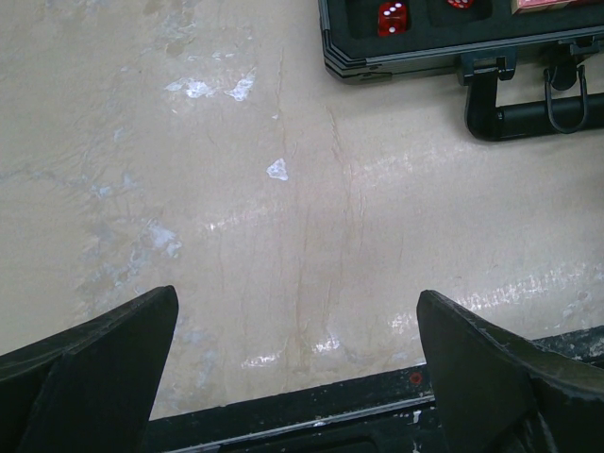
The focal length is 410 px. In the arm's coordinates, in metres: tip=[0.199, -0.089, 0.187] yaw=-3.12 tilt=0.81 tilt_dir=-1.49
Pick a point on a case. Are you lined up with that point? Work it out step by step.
Case: at (474, 41)
Going straight down, the gripper lands at: (318, 251)
Offset right in the image: about 0.101 m
Offset up in the image: about 0.142 m
Image right, in the arm's axes = (cos(yaw), sin(yaw)) = (cos(-3.12), sin(-3.12)) = (-1.000, -0.022)
Image up, in the arm's axes = (-sin(yaw), cos(yaw)) = (0.022, -1.000)
Move = offset right * image right + offset up * image up = 0.101 * (-1.000, -0.022) + 0.142 * (0.022, -1.000) = (-0.098, -0.144) m
Goal = tip + move = (0.199, -0.089) + (-0.098, -0.144) = (0.101, -0.233) m
Distance to move = sqrt((-0.098)^2 + (-0.144)^2) = 0.174 m
Lined up (within 0.02 m)? 0.174 >= 0.02, so no
